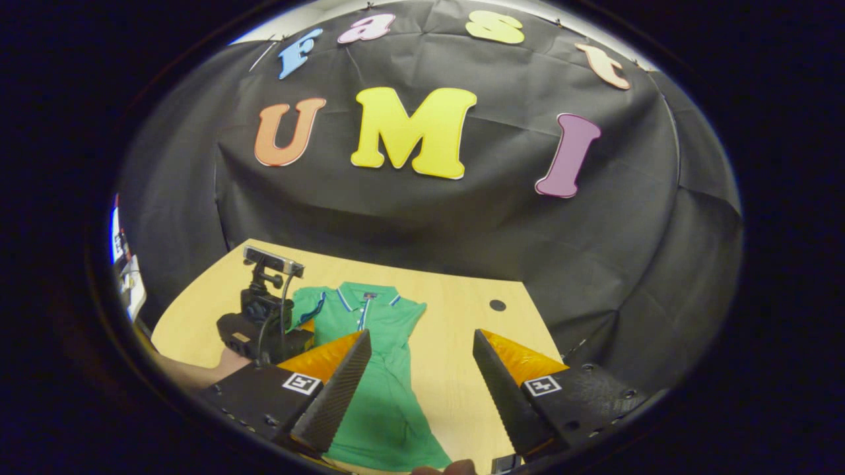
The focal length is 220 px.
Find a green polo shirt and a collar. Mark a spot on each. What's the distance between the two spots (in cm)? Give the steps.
Green polo shirt: pixel (385, 406), depth ≈ 28.2 cm
Collar: pixel (353, 292), depth ≈ 56.3 cm
Offset across the image ≈ 21.8 cm
Depth offset = 56.3 − 28.2 = 28.1 cm
Straight-line distance = √(offset across the image² + depth offset²) = √(21.8² + 28.1²) = 35.6 cm
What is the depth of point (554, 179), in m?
0.463
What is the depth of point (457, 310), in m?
0.552
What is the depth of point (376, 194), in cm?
60.8
